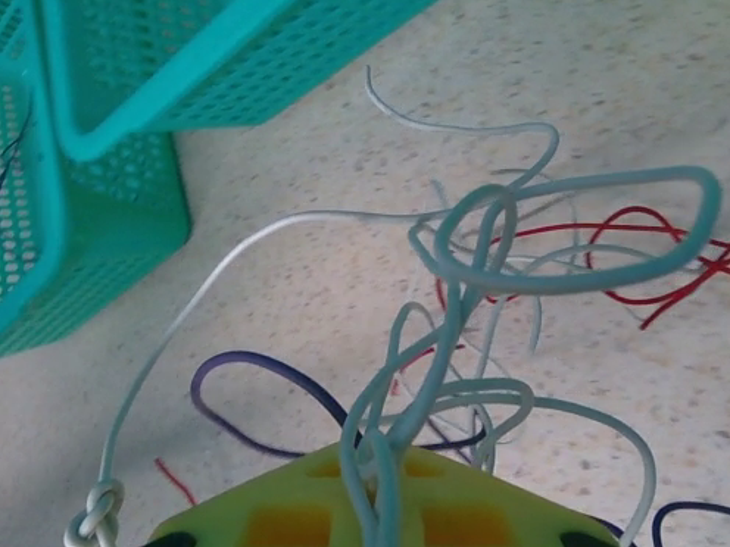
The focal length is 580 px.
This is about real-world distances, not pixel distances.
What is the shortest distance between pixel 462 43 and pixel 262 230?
155 millimetres

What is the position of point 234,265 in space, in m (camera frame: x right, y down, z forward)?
(-0.081, -0.005, 0.357)

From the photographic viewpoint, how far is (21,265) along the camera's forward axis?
0.49m

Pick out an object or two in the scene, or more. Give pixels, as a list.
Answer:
- whitish cable (471, 225)

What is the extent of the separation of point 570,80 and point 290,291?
7.12 inches

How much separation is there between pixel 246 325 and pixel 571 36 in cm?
23.3

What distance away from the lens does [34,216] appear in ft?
1.68

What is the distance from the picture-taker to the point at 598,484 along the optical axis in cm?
22.1

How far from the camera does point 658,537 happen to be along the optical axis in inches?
8.15

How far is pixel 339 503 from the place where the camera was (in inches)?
2.83

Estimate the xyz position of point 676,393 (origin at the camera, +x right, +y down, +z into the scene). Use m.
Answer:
(0.111, 0.043, 0.206)

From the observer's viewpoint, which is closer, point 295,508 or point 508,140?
point 295,508

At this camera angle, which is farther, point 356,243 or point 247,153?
point 247,153

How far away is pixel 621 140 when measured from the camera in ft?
0.72

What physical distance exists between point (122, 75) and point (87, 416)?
0.28 meters

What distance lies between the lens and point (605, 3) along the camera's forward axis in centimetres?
22.5

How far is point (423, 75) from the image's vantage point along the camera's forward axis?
0.28 metres

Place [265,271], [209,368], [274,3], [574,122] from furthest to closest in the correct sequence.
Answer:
[209,368], [265,271], [574,122], [274,3]
